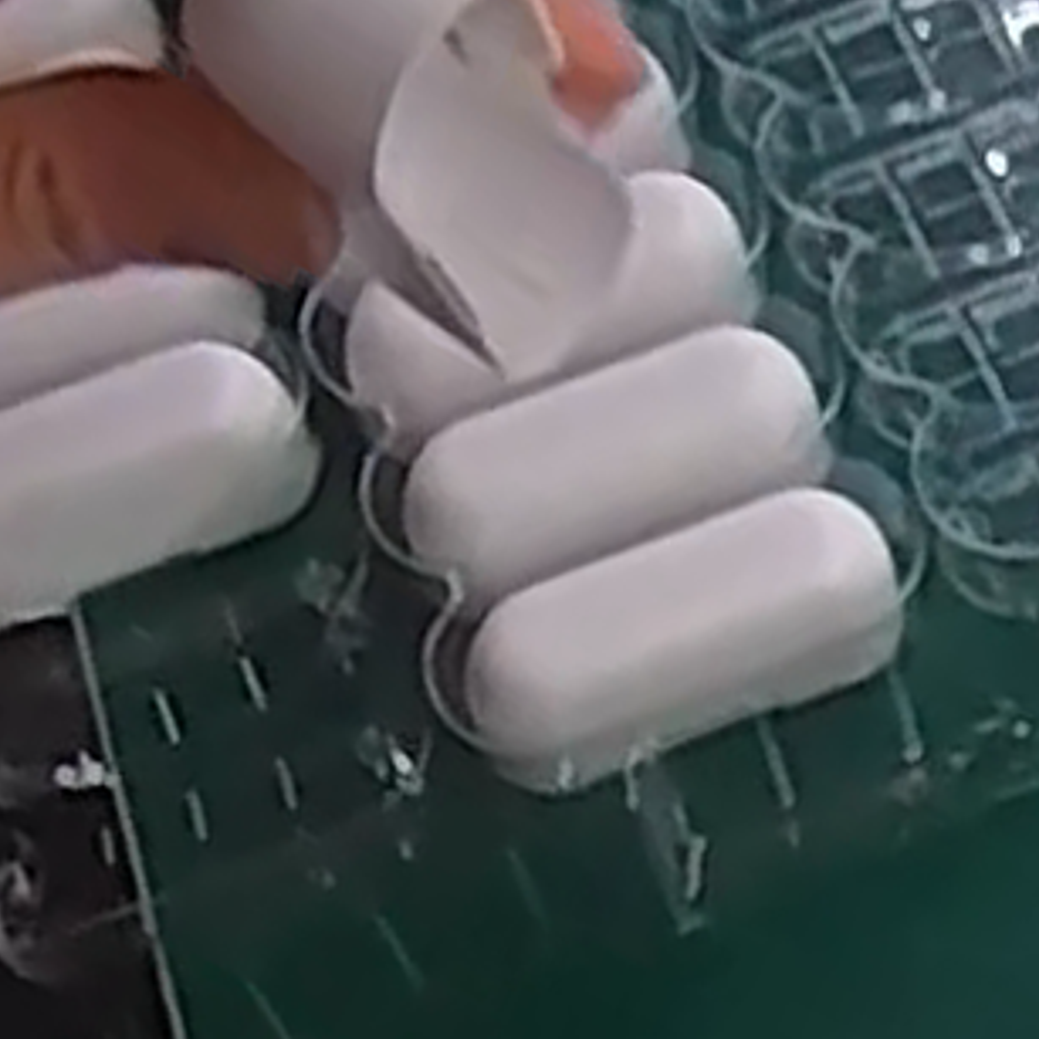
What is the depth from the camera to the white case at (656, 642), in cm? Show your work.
Edges: (464, 732), (895, 565)
Physical size parallel to the image plane ≈ 6.6 cm
Size in pixels = √((895 − 464)² + (732 − 565)²) = 462 px
Focal length ≈ 2550 px
Depth = focal length × physical size / size in pixels = 2550 × 6.6 / 462 = 36.4 cm
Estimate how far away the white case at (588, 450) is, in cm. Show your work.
Edges: (403, 539), (813, 387)
Physical size parallel to the image plane ≈ 6.5 cm
Size in pixels = √((813 − 403)² + (539 − 387)²) = 437 px
Depth = focal length × physical size / size in pixels = 2550 × 6.5 / 437 = 37.9 cm
